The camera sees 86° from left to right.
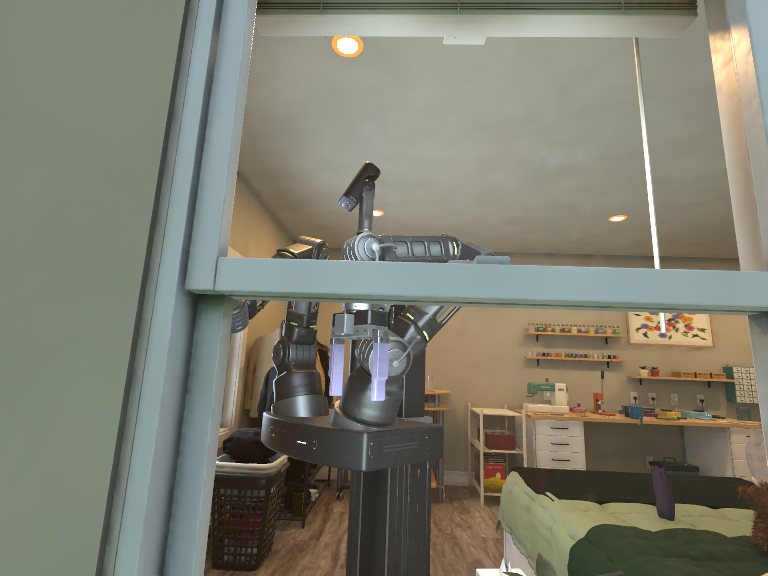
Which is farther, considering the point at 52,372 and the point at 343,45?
the point at 343,45

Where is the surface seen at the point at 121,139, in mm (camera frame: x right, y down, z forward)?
(-322, -182, 509)

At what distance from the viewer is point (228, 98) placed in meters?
0.540

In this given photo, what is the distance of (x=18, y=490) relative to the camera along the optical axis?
0.431 m

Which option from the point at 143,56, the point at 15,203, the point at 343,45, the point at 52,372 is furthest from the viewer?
the point at 343,45

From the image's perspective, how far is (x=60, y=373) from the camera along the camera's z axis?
0.454 m

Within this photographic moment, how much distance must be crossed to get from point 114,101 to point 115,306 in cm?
26.3

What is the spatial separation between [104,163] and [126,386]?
270 mm

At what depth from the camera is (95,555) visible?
416 millimetres

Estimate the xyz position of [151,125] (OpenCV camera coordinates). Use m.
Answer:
(-0.287, -0.201, 0.511)

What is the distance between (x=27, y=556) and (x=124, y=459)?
0.403 feet

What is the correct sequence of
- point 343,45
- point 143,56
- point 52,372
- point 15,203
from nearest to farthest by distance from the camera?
point 52,372 → point 15,203 → point 143,56 → point 343,45

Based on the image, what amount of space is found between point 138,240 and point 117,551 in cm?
33.1

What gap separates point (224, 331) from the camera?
1.720ft

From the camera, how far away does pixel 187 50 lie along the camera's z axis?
543mm

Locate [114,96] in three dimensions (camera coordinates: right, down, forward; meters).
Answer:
(-0.339, -0.241, 0.521)

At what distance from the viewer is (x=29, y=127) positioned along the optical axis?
51.7 cm

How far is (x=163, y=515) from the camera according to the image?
0.467m

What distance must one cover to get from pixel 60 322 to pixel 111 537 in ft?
0.777

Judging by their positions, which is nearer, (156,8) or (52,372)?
(52,372)

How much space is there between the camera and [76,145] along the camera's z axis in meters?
0.509

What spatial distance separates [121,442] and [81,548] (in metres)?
0.103

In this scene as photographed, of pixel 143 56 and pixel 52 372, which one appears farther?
pixel 143 56
